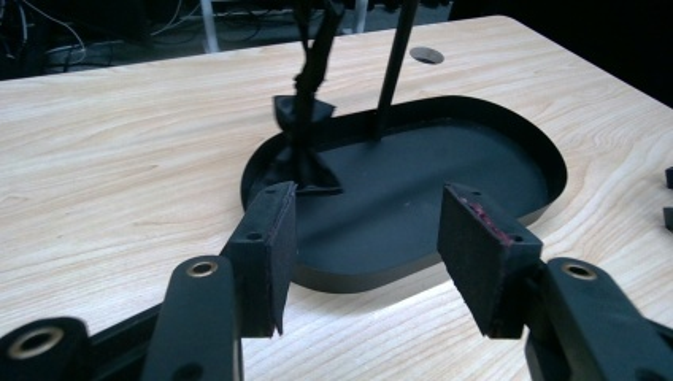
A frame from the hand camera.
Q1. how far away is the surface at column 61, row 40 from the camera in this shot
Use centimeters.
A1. about 149.5 centimeters

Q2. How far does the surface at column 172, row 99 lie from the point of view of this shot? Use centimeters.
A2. about 36.2 centimeters

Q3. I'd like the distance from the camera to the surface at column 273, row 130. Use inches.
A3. about 13.6 inches

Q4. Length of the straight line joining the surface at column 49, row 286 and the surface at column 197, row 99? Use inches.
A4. about 8.6 inches

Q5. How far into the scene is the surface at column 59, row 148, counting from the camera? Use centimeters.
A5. about 29.9 centimeters

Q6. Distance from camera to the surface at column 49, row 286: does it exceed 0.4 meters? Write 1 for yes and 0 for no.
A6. 0

